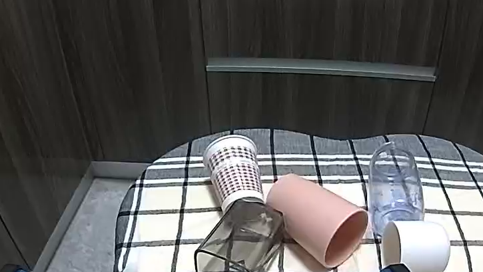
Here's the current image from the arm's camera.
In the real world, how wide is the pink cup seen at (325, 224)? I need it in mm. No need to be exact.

Approximately 67 mm.

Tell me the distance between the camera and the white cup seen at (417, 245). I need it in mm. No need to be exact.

Approximately 373 mm.

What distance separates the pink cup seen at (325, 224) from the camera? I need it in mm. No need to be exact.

Approximately 409 mm.

